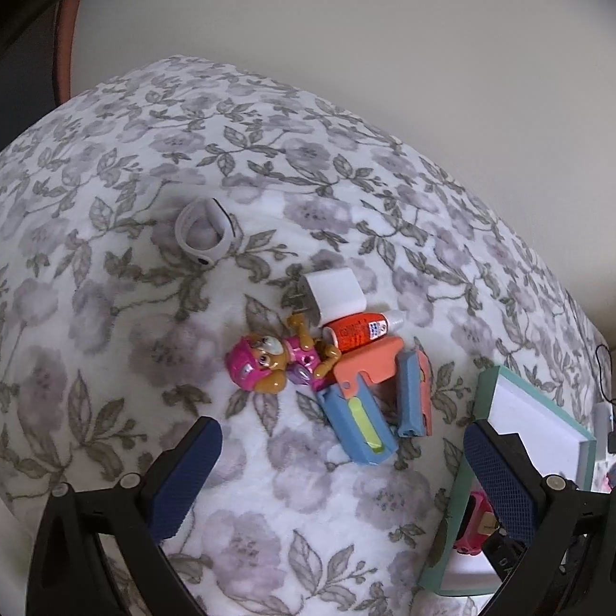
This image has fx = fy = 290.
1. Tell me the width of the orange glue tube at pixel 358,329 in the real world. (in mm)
The estimated width of the orange glue tube at pixel 358,329 is 25 mm.
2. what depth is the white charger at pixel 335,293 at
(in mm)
Measured from the camera, the white charger at pixel 335,293 is 222 mm away.
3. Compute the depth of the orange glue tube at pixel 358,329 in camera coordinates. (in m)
Seen from the camera, the orange glue tube at pixel 358,329 lies at a depth of 0.224 m.
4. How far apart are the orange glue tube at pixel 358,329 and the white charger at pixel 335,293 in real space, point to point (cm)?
The distance separating the orange glue tube at pixel 358,329 and the white charger at pixel 335,293 is roughly 3.3 cm.
